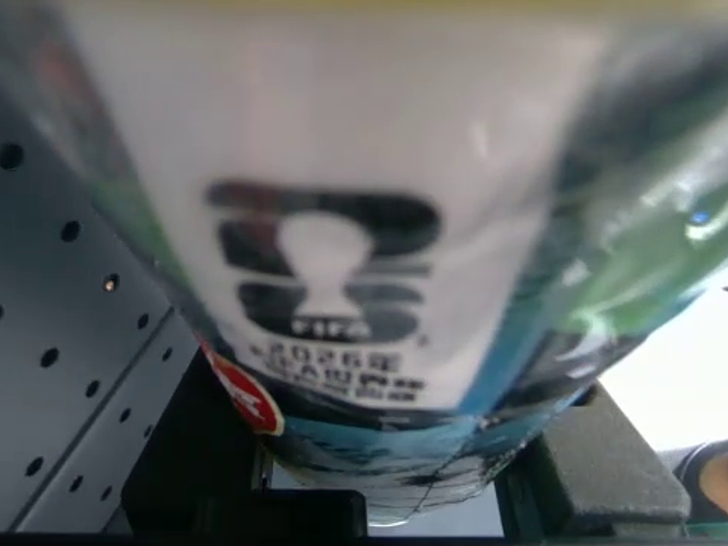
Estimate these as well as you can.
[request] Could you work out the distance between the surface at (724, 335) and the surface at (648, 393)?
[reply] approximately 2.0 inches
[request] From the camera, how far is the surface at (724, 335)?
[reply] approximately 9.4 inches
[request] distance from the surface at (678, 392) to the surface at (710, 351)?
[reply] approximately 1.1 inches
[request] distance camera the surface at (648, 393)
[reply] approximately 8.7 inches
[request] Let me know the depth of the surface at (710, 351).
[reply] approximately 9.2 inches
